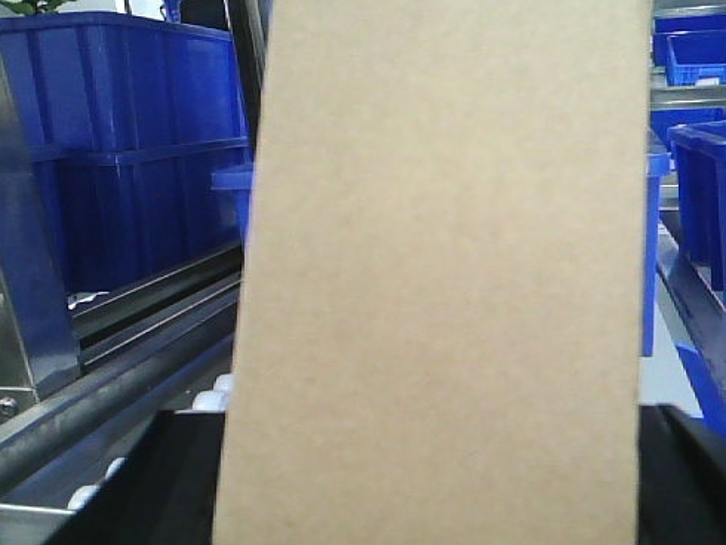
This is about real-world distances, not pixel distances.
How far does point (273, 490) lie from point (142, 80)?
0.847 m

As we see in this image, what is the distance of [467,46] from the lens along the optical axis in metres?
0.085

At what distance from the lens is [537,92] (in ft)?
0.273

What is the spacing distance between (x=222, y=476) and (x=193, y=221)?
91.8cm

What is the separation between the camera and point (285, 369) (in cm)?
8.3

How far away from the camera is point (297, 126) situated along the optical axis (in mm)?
86

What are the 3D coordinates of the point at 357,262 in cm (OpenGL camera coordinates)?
(-0.1, 0.1, -8.3)

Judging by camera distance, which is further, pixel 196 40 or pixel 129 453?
pixel 196 40

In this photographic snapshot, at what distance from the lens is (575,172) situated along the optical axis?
3.24 inches

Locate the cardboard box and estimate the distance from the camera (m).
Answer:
(436, 267), 0.082 m

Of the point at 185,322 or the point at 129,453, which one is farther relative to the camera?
the point at 185,322

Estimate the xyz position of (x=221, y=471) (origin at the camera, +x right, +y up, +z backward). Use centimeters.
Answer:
(-1.6, -2.2, -8.4)

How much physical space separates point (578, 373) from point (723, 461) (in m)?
0.020

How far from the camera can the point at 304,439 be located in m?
0.083

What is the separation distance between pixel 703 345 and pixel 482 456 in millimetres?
526

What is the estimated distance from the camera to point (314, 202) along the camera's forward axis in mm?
84

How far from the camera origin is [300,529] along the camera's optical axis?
0.271ft

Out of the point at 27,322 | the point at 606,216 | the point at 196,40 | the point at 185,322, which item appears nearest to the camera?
the point at 606,216
